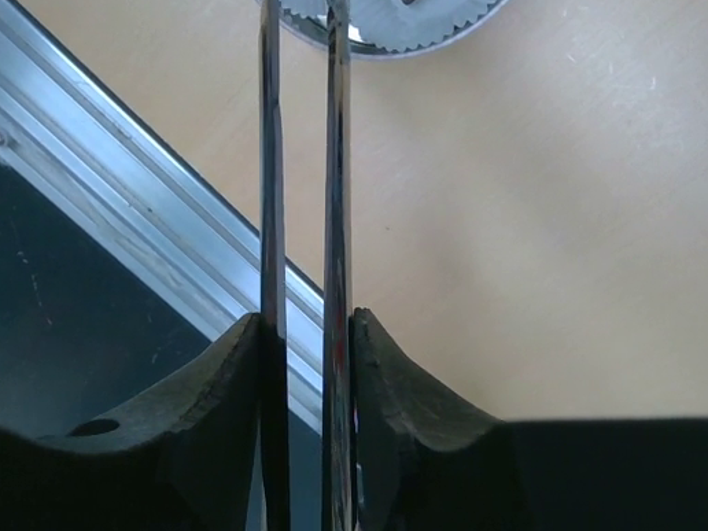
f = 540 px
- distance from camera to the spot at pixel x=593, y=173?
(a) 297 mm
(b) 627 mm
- (a)
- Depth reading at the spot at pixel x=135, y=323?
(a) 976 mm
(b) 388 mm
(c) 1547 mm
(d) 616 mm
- (b)
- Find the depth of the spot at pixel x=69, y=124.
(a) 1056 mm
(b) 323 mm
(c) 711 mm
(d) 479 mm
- (b)
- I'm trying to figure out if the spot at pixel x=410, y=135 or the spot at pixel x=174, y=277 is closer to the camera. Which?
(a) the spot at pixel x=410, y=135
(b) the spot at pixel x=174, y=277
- (a)
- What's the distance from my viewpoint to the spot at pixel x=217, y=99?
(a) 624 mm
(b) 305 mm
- (b)
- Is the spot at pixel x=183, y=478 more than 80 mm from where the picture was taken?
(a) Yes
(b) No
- (b)
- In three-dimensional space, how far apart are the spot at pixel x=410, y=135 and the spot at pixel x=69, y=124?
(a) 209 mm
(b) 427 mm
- (a)
